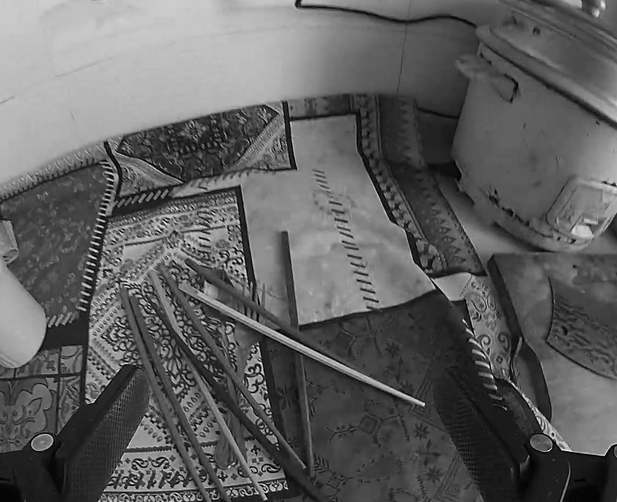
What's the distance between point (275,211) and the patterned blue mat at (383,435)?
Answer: 25.1 centimetres
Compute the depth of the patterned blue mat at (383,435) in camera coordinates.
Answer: 22.6 centimetres
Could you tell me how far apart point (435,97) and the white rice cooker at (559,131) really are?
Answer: 22.3 centimetres
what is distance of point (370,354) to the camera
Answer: 27.0 centimetres
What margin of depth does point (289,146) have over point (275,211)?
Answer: 7.0 centimetres
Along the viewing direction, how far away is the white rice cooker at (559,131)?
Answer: 23.7 centimetres
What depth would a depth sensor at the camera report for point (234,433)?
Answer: 22.3 centimetres
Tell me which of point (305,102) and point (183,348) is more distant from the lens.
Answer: Point (305,102)
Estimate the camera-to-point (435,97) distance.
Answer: 42.7 centimetres
